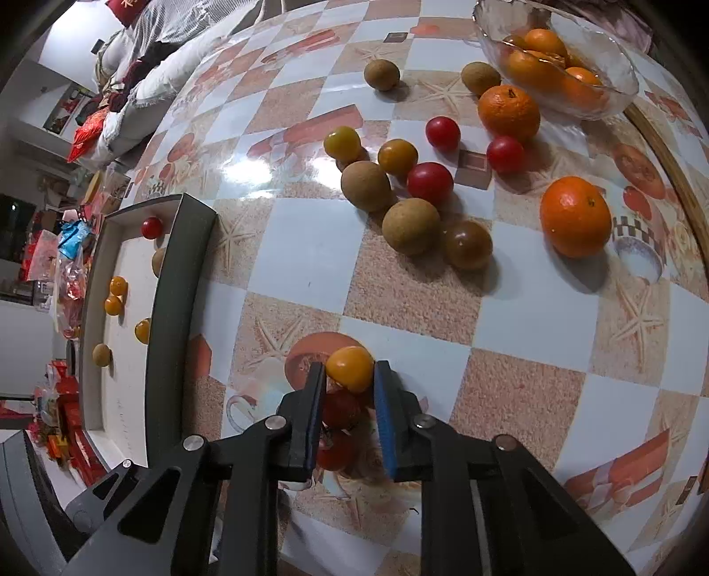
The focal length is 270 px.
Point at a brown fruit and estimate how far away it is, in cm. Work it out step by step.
Location: (412, 223)
Edges: (389, 209), (433, 241)
Apparent span = √((433 - 389)² + (241 - 209)²) = 54 px
True span ≈ 2.4 cm
Depth = focal length · true span / apparent span = 270 · 2.4 / 54 = 12.0 cm
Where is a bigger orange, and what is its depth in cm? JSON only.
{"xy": [508, 110], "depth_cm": 9.5}
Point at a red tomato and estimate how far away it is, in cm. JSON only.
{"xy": [429, 180], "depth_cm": 11.4}
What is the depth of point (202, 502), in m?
0.05
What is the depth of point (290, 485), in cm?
13.6
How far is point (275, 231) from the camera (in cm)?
16.2
